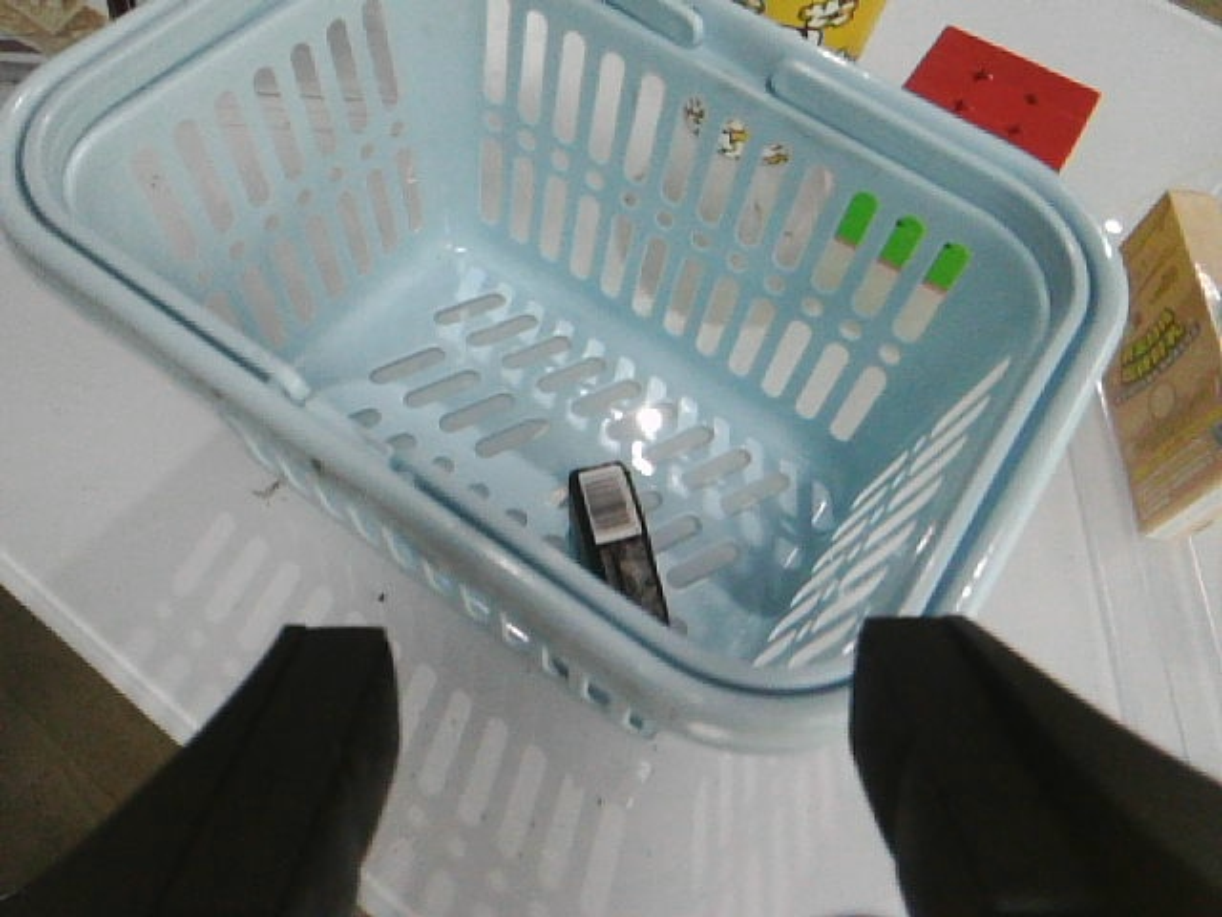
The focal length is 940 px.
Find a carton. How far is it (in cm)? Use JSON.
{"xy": [1175, 365], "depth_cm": 44.7}
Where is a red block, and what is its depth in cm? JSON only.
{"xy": [1003, 92], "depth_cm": 48.4}
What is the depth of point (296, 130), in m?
0.37
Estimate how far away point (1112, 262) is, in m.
0.30
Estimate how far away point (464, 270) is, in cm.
49.6
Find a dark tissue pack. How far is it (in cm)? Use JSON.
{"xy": [621, 541], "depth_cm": 36.8}
